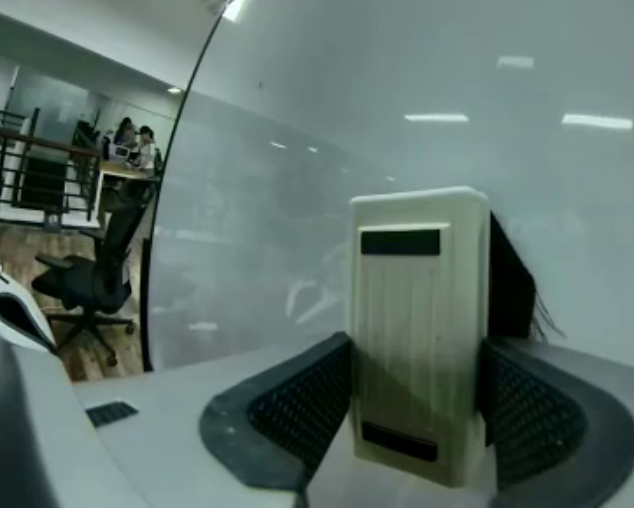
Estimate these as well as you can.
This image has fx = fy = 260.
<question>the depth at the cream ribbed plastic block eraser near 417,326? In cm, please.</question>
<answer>Close to 9 centimetres.</answer>
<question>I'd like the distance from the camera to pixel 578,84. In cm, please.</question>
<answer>About 6 centimetres from the camera.</answer>
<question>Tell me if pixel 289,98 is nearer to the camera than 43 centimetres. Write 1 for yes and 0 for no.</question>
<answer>1</answer>
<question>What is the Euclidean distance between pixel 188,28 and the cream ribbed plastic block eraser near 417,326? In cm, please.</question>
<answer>Just about 506 centimetres.</answer>
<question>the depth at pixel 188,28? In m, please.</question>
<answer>Estimated at 3.25 metres.</answer>
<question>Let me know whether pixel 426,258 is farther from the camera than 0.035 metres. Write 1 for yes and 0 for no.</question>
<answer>1</answer>
